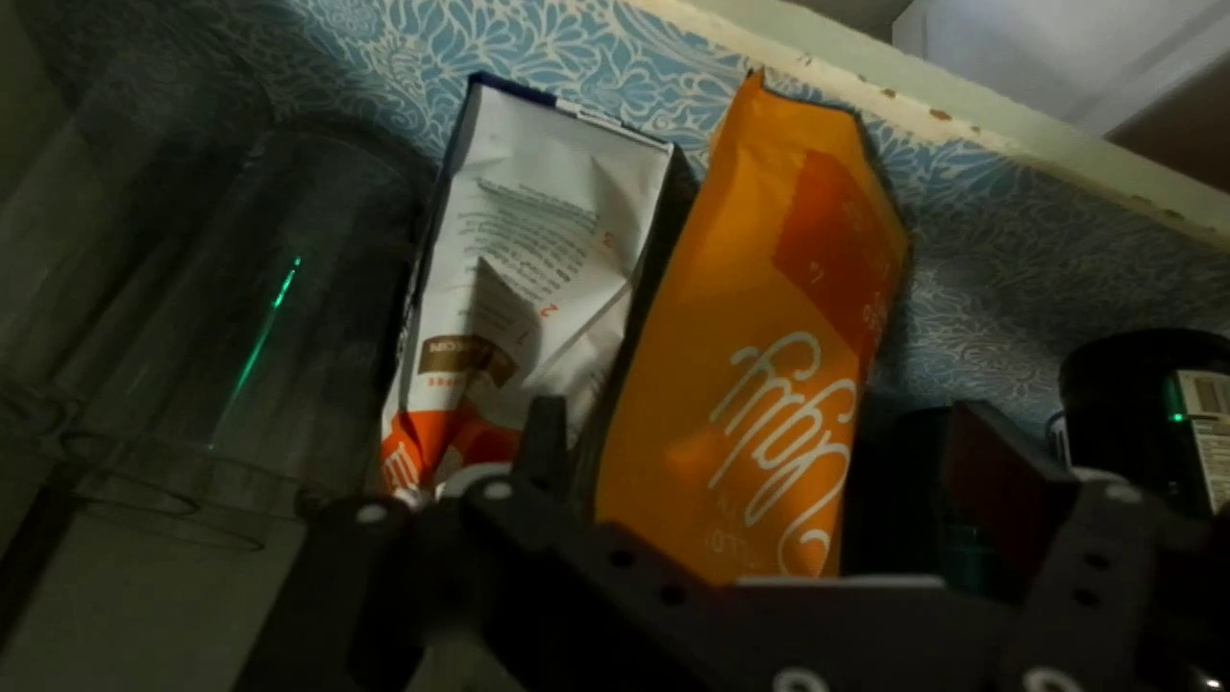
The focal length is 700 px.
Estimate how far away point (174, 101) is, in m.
0.245
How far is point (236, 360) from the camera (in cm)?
22.7
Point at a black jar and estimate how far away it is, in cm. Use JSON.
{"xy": [1120, 413], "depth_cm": 28.9}
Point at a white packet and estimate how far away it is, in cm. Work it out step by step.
Location: (538, 241)
Edge pixels: (413, 275), (620, 343)
Apparent size = √((620 − 413)² + (343 − 275)²) = 218 px
Actual size ≈ 6.6 cm
Distance from the camera = focal length × actual size / apparent size = 700 × 6.6 / 218 = 21.2 cm
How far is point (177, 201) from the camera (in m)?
0.252
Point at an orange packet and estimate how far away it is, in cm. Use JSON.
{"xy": [769, 317], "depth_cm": 21.8}
